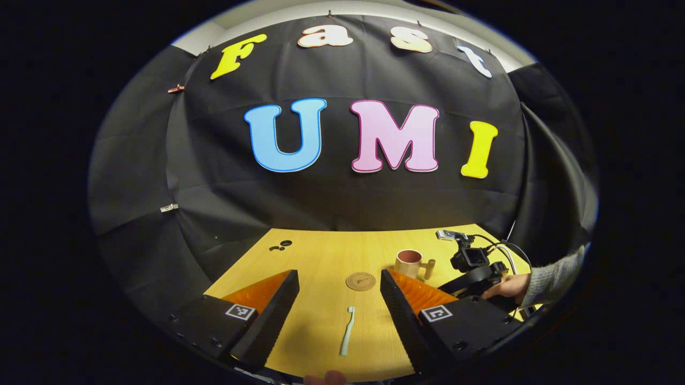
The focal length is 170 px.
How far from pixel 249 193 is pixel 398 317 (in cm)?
75.5

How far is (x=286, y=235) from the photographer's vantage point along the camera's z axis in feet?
2.417

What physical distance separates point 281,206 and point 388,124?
58.3 centimetres

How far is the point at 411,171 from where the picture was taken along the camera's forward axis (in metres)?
0.638

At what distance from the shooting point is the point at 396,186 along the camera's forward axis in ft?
2.184

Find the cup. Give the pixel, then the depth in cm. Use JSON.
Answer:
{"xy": [409, 263], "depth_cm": 39.9}

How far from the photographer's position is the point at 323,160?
0.636 metres

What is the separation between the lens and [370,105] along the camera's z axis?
1.777 ft

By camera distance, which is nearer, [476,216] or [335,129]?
[335,129]

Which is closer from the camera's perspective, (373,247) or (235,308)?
(235,308)

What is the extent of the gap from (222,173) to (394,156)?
749 mm

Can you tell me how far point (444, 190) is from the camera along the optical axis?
0.659m

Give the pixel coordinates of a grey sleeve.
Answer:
(552, 278)

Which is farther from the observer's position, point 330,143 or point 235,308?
point 330,143

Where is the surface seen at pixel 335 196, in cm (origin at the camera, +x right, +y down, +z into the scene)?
(-2.4, -0.2, 69.6)

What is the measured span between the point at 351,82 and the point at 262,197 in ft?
2.159

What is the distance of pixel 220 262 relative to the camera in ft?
2.123

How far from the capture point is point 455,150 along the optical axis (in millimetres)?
582

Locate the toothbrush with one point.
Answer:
[348, 331]

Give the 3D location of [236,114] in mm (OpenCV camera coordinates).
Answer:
(-458, -408, 558)
